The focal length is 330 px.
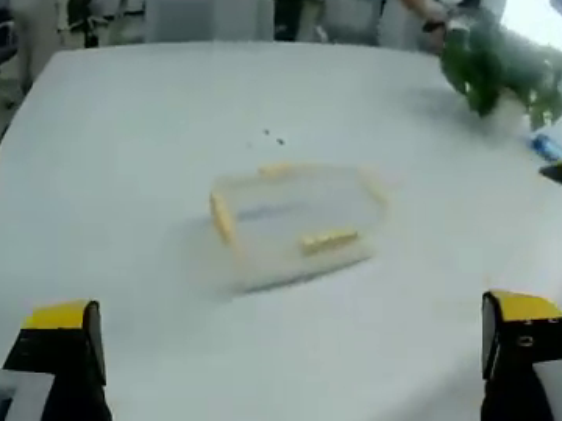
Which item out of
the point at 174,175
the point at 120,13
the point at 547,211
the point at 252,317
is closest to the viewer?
the point at 252,317

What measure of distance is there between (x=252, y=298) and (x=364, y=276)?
0.424 feet

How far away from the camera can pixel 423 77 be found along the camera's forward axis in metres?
0.97

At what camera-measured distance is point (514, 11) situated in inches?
143.48

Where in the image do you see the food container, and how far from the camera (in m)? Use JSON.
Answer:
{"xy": [298, 223], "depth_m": 0.414}

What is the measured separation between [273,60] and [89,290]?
78.9 centimetres

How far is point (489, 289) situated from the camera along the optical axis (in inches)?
14.15

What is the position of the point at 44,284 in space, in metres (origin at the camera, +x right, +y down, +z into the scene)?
(-0.251, 0.093, 0.284)

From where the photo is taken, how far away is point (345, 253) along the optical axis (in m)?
0.39

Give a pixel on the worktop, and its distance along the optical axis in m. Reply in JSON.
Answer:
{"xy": [142, 164], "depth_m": 0.452}

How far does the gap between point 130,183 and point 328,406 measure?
362 mm

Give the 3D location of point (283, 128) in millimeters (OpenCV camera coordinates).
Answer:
(4, -146, 581)

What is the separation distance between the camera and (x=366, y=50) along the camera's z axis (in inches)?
43.43

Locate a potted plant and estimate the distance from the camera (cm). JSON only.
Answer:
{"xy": [498, 70], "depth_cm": 57.3}

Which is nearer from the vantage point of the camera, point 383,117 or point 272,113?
point 272,113

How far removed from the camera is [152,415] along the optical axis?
224 mm

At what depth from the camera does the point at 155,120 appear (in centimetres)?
54.5

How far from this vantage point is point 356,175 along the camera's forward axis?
0.50m

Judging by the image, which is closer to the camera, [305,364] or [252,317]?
[305,364]

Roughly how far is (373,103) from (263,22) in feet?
1.79
